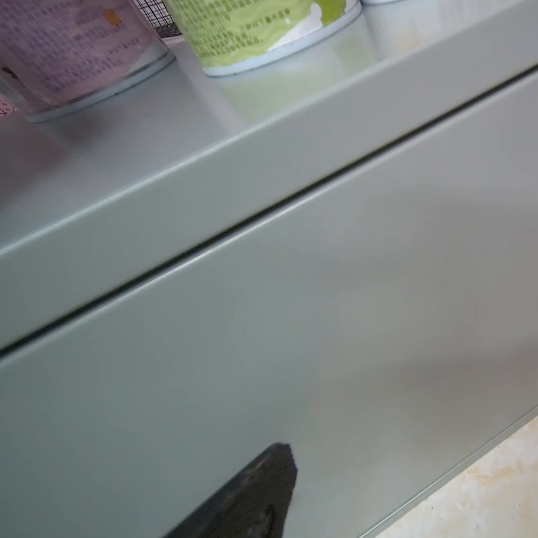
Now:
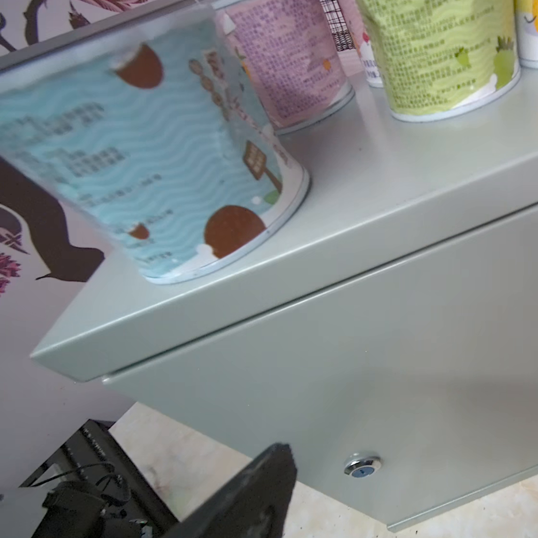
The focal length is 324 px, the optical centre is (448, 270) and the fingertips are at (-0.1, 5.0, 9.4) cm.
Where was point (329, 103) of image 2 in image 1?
[128, 69]
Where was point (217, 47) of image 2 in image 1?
out of view
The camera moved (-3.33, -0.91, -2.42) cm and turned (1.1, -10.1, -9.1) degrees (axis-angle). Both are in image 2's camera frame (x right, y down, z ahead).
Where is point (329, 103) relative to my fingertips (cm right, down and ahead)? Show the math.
In image 1: (128, 69)
Lens distortion: small
Corrected for the turn = (128, 69) rotated by (-1.1, 10.1, 9.1) degrees = (256, 65)
Shift in x = 256 - 329 = -73 px
Pixels from centre = 256 - 448 = -192 px
Depth = (focal length × move right - pixels from centre × move ahead) / shift = (324 × (-3.33) - (-192) × (-2.42)) / (-73) = (-1078.92 - 464.64) / (-73) = -1543.56 / (-73) = 21.1 cm
Right of the camera ≈ -7.8 cm
Down from the camera ≈ -10.2 cm
Offset = (right, down, depth) - fingertips = (-7.8, -10.2, 21.1) - (-0.1, 5.0, 9.4) = (-7.7, -15.2, 11.7) cm
Would closing now pinch that exact spot? no
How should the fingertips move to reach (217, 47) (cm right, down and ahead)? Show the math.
In image 1: out of view, so can't triangulate
Depth by eye ≈ 10.4 cm
Right of the camera ≈ -7.4 cm
Down from the camera ≈ -6.7 cm
Offset = (right, down, depth) - fingertips = (-7.4, -6.7, 10.4) - (-0.1, 5.0, 9.4) = (-7.3, -11.7, 1.0) cm
Would closing now pinch that exact spot? no
